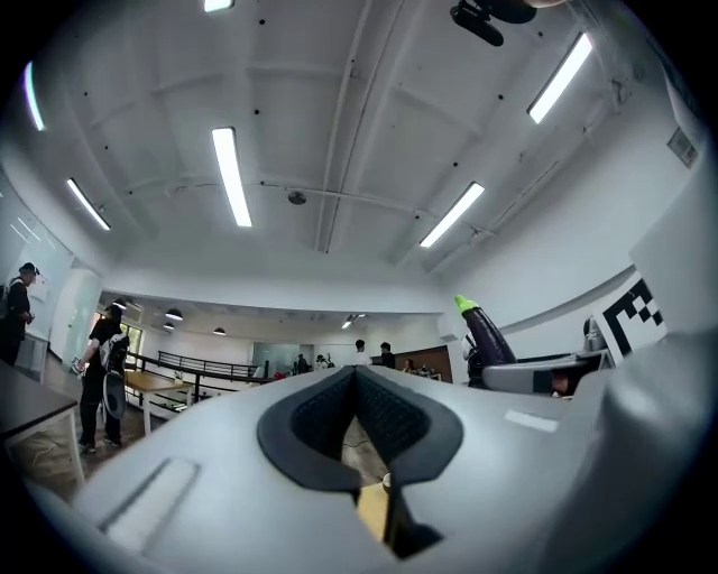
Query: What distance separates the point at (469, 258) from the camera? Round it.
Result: 353 centimetres
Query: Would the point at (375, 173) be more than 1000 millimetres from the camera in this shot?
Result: yes
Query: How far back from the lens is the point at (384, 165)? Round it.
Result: 216 centimetres
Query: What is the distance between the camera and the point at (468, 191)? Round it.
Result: 175 centimetres
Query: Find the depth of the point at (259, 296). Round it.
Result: 293 centimetres
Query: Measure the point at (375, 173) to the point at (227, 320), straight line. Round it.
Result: 672 centimetres
